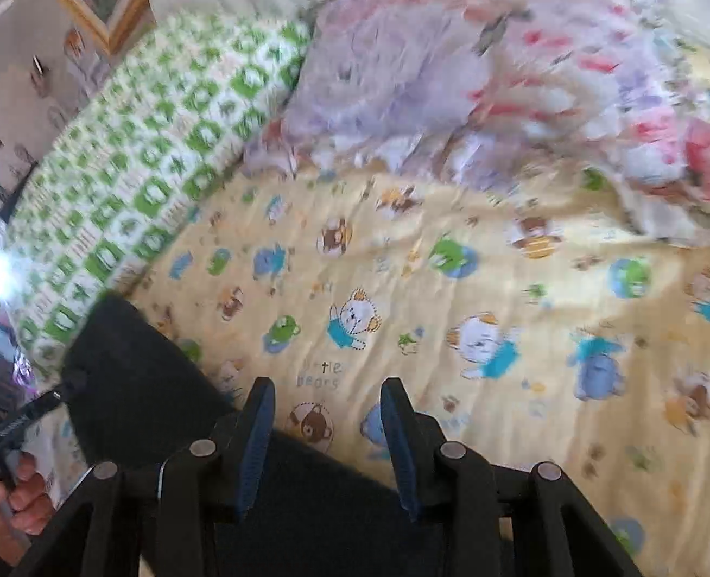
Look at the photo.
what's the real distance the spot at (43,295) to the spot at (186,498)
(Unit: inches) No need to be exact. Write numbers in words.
Sixteen inches
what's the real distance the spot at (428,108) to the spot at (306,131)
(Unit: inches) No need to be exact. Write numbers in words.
Five inches
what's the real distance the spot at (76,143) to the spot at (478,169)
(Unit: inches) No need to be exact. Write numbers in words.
Twenty inches
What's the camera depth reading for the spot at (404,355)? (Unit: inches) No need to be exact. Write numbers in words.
Six inches
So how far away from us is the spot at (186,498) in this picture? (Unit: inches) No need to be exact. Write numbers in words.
Two inches
